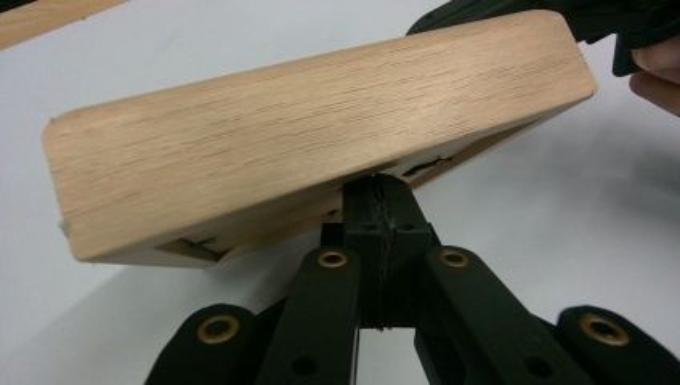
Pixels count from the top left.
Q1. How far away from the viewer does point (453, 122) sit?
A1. 0.076 meters.

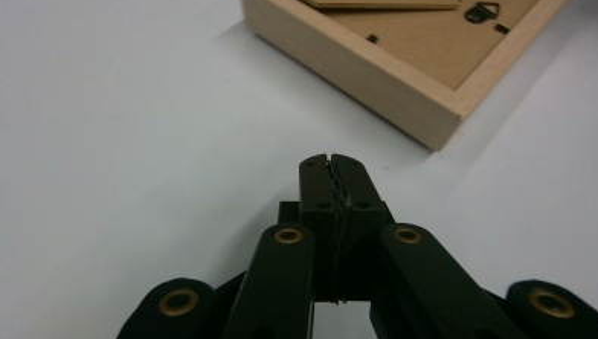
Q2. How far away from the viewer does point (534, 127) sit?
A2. 0.156 meters.

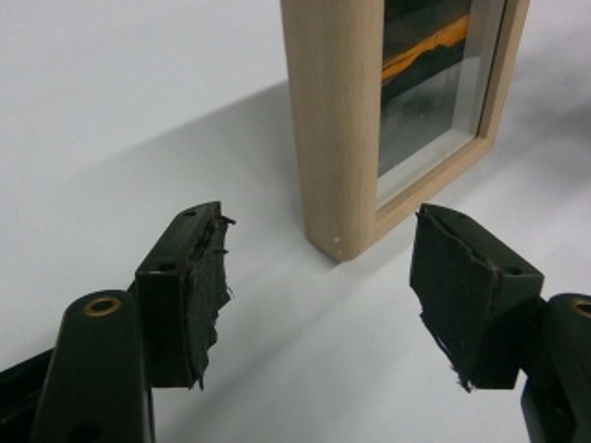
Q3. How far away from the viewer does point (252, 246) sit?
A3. 0.183 meters.

